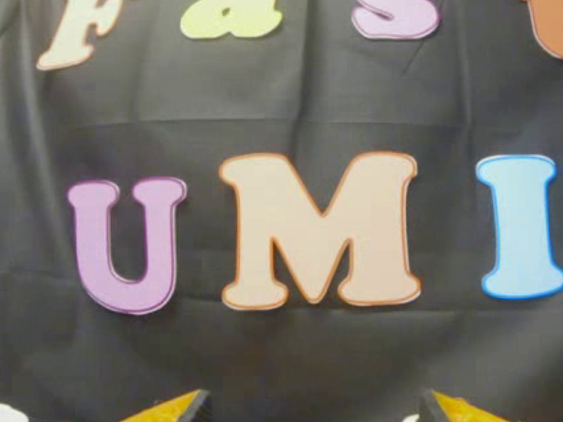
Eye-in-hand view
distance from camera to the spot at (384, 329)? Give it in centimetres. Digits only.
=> 75.9
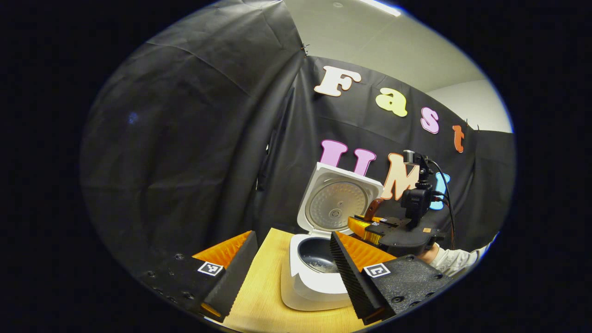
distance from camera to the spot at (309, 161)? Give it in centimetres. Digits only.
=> 80.7
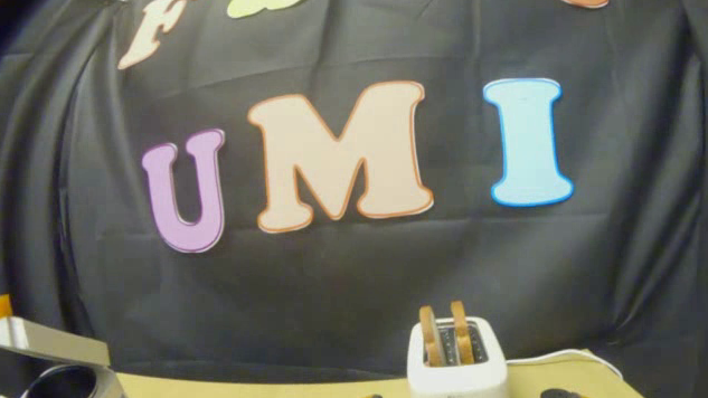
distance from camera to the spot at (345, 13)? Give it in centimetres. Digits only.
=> 81.1
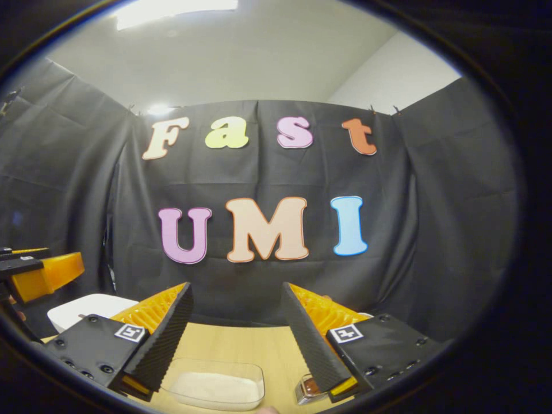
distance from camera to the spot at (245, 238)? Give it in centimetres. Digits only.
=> 83.0
